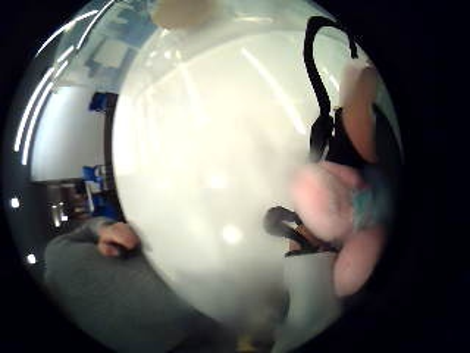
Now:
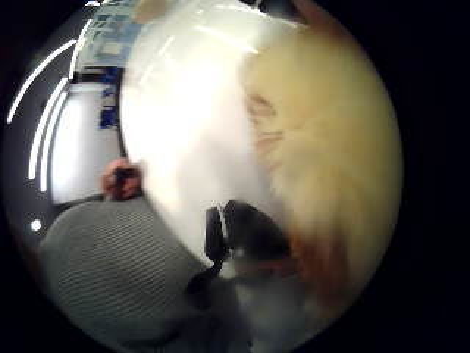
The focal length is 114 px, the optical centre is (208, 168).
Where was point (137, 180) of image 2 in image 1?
[139, 246]
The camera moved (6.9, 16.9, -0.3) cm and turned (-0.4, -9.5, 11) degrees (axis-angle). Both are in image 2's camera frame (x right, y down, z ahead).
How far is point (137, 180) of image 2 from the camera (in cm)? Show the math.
Same point in image 1: (139, 246)
Lens distortion: too large to triangulate
Depth by eye ≈ 21.7 cm
